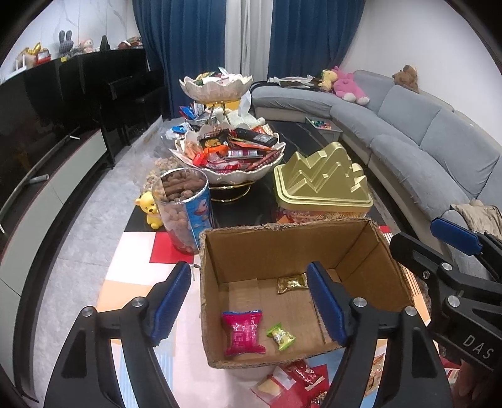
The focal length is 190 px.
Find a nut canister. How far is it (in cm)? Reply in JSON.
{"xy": [180, 193], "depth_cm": 33.8}
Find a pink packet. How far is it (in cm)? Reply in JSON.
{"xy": [243, 324], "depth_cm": 23.9}
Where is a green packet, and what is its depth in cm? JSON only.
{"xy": [285, 339], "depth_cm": 24.0}
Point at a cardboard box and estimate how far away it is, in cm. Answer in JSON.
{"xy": [244, 261], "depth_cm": 26.9}
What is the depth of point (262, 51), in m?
1.765
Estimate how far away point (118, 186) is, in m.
1.188
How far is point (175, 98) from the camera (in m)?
2.021
